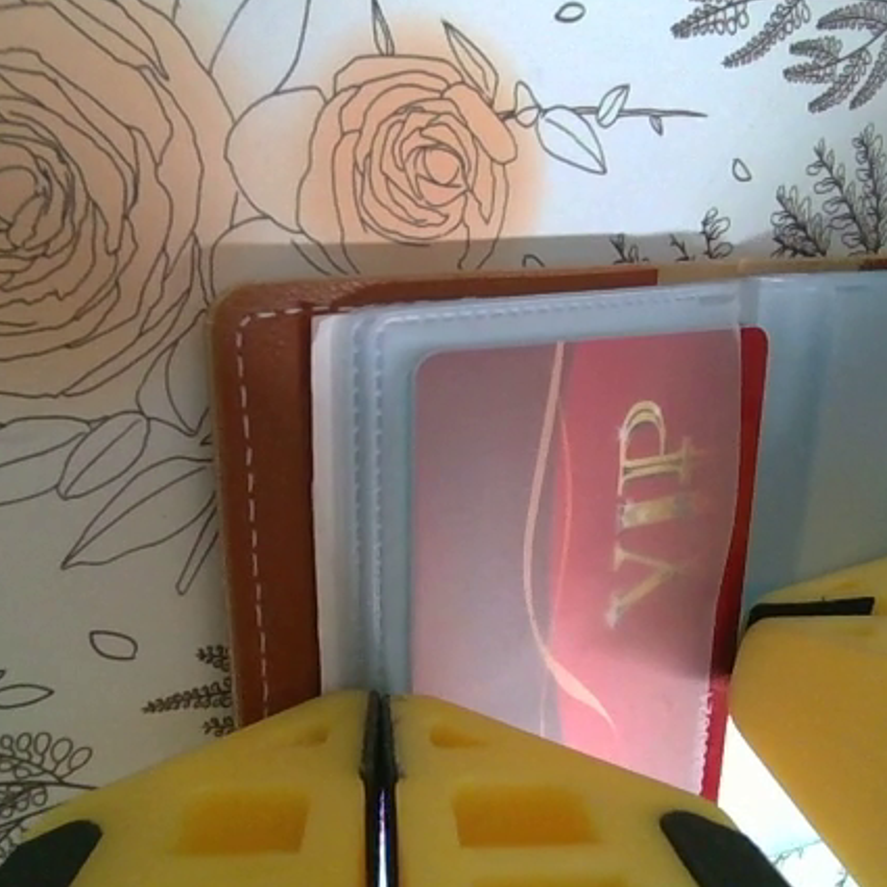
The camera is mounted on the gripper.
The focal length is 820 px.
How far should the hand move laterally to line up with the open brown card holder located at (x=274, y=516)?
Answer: left 0.011 metres
